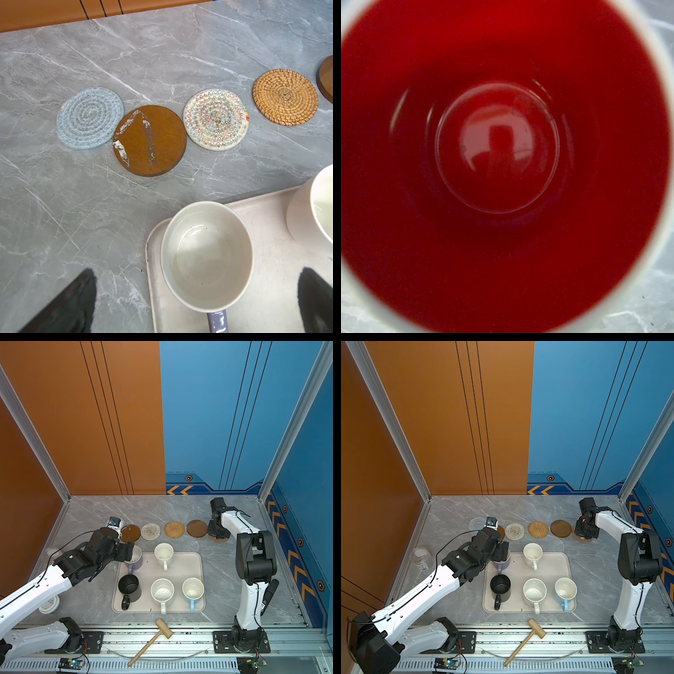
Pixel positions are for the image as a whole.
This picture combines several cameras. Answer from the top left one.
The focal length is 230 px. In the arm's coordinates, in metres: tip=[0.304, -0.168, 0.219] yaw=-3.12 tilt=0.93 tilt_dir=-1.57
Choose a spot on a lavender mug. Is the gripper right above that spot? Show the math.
Lavender mug: at (206, 252)
Where the gripper would land: (192, 278)
Gap right in the picture ≈ 0.019 m
Gap up in the picture ≈ 0.027 m
Picture right, in the arm's axes = (cos(yaw), sin(yaw)) = (cos(-3.12), sin(-3.12)) = (-1.000, -0.022)
Picture up, in the arm's axes = (-sin(yaw), cos(yaw)) = (0.022, -1.000)
Move = gap right × picture right + gap up × picture up = 0.019 × (-1.000, -0.022) + 0.027 × (0.022, -1.000) = (-0.018, -0.027) m
New position = tip + move = (0.304, -0.168) + (-0.018, -0.027) = (0.286, -0.195) m
Distance to move = √((-0.018)² + (-0.027)²) = 0.032 m
Lined up (within 0.02 m)? 0.032 ≥ 0.02, so no
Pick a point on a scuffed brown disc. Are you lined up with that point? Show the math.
Scuffed brown disc: at (150, 141)
Where the gripper would land: (192, 278)
Gap right in the picture ≈ -0.061 m
Gap up in the picture ≈ 0.170 m
Picture right, in the arm's axes = (cos(yaw), sin(yaw)) = (cos(-3.12), sin(-3.12)) = (-1.000, -0.022)
Picture up, in the arm's axes = (-sin(yaw), cos(yaw)) = (0.022, -1.000)
Move = gap right × picture right + gap up × picture up = -0.061 × (-1.000, -0.022) + 0.170 × (0.022, -1.000) = (0.065, -0.169) m
New position = tip + move = (0.304, -0.168) + (0.065, -0.169) = (0.369, -0.337) m
Distance to move = √(0.065² + (-0.169)²) = 0.181 m
Lined up (within 0.02 m)? 0.181 ≥ 0.02, so no
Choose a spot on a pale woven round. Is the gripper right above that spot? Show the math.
Pale woven round: at (90, 118)
Where the gripper would land: (192, 278)
Gap right in the picture ≈ -0.160 m
Gap up in the picture ≈ 0.213 m
Picture right, in the arm's axes = (cos(yaw), sin(yaw)) = (cos(-3.12), sin(-3.12)) = (-1.000, -0.022)
Picture up, in the arm's axes = (-sin(yaw), cos(yaw)) = (0.022, -1.000)
Move = gap right × picture right + gap up × picture up = -0.160 × (-1.000, -0.022) + 0.213 × (0.022, -1.000) = (0.165, -0.209) m
New position = tip + move = (0.304, -0.168) + (0.165, -0.209) = (0.469, -0.377) m
Distance to move = √(0.165² + (-0.209)²) = 0.266 m
Lined up (within 0.02 m)? 0.266 ≥ 0.02, so no
